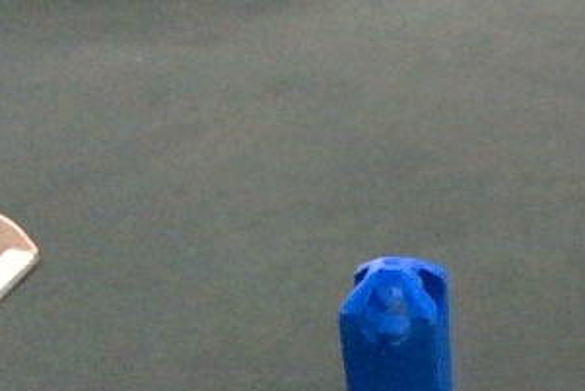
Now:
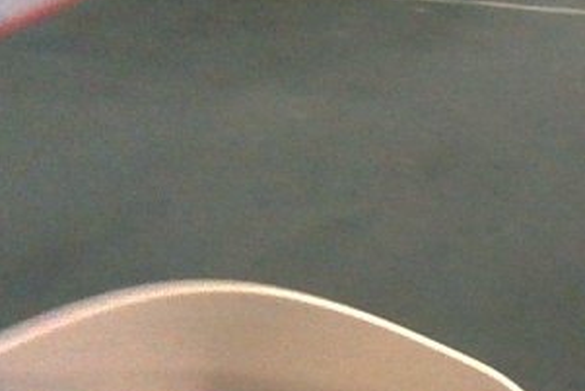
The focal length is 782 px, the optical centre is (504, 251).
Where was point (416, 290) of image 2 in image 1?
[257, 165]
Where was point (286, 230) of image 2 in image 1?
[124, 134]
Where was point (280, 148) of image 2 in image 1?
[118, 80]
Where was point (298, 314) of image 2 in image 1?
moved
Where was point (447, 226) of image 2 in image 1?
[288, 123]
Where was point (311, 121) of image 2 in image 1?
[151, 61]
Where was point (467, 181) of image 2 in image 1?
[308, 94]
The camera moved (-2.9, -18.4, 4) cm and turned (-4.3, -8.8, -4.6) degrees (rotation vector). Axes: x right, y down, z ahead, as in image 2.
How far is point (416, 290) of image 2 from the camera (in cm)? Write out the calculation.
Same point in image 1: (257, 165)
Lens distortion: small
Without the rotation = (257, 165) rotated by (4.3, 8.8, 4.6) degrees = (391, 95)
Shift in y = 95 - 290 = -195 px
Pixels from centre = 95 - 251 = -156 px
Depth = (focal length * move down - pixels from centre * move ahead) / shift = (782 * (-18.4) - (-156) * 4) / (-195) = (-14388.8 - (-624)) / (-195) = -13764.8 / (-195) = 70.6 cm
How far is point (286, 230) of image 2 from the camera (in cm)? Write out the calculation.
Same point in image 1: (124, 134)
Lens distortion: small
Without the rotation = (124, 134) rotated by (4.3, 8.8, 4.6) degrees = (271, 58)
Shift in y = 58 - 230 = -172 px
Pixels from centre = 58 - 251 = -193 px
Depth = (focal length * move down - pixels from centre * move ahead) / shift = (782 * (-18.4) - (-193) * 4) / (-172) = (-14388.8 - (-772)) / (-172) = -13616.8 / (-172) = 79.2 cm
